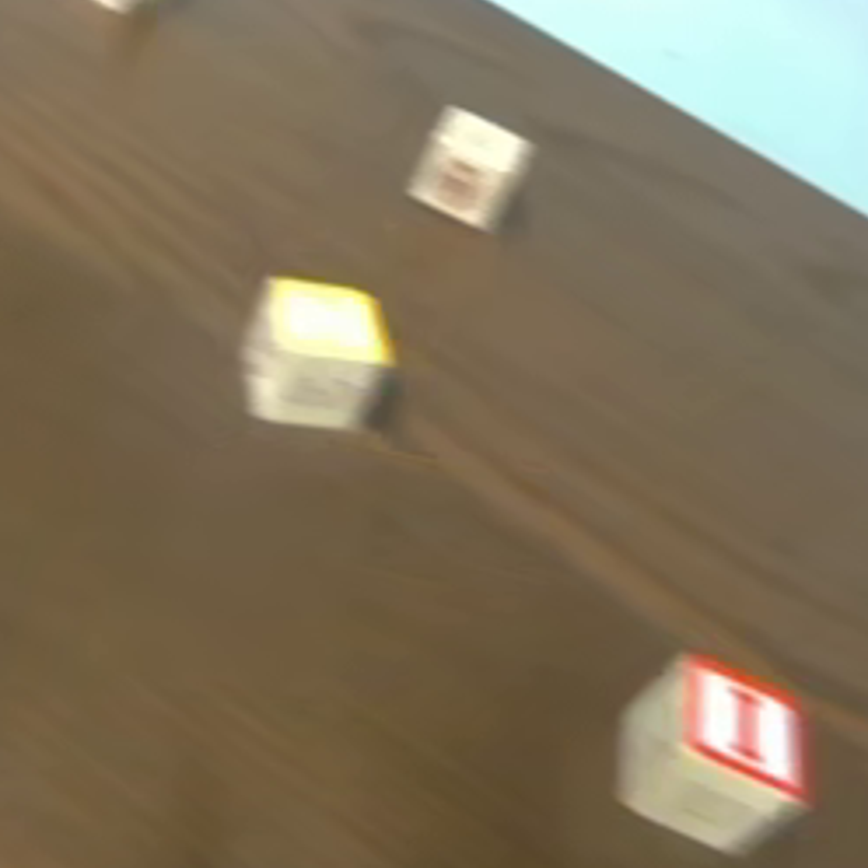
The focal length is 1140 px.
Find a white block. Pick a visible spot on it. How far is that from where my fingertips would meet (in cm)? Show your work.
Where the fingertips would meet: pixel (312, 821), depth ≈ 9.5 cm
White block: pixel (320, 358), depth ≈ 31.6 cm
Forward = object depth - fingertip depth = 31.6 - 9.5 = 22.1 cm
Right of the fingertips ≈ 0.2 cm
Down from the fingertips ≈ -4.8 cm
Straight-line distance = √(forward² + right² + down²) = √(22.1² + 0.2² + (-4.8)²) = 22.6 cm
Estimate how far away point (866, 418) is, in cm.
44.0
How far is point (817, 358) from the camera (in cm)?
46.0
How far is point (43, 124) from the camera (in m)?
0.40
